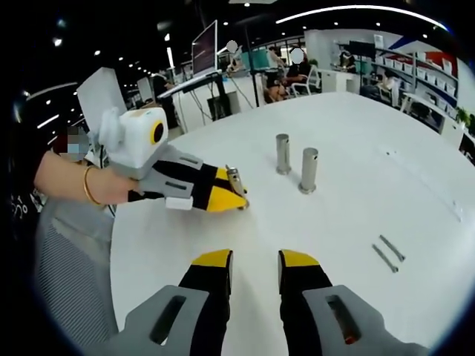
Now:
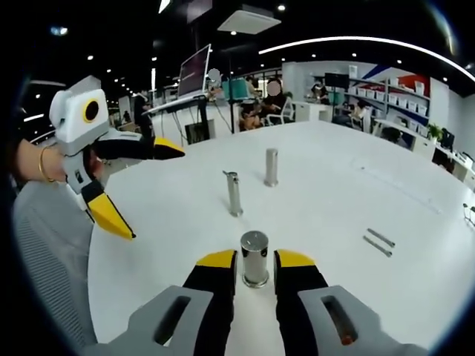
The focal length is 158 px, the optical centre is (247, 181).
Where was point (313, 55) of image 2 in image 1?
[335, 23]
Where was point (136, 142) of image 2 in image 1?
moved
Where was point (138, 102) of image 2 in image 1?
[157, 82]
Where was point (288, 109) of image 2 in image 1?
[314, 77]
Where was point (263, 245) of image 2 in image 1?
moved
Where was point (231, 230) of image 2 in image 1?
[236, 226]
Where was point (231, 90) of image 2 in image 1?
[252, 61]
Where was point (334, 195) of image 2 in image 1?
[351, 189]
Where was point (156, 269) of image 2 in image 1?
[167, 263]
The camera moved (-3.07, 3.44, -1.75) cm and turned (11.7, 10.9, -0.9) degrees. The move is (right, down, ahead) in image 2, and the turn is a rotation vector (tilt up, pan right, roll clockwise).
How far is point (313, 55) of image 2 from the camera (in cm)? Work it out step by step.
In image 1: (335, 23)
Lens distortion: too large to triangulate
Depth by eye: about 396.6 cm
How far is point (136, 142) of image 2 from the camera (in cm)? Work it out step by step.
In image 1: it moved, so can't triangulate
Depth by eye: about 16.5 cm
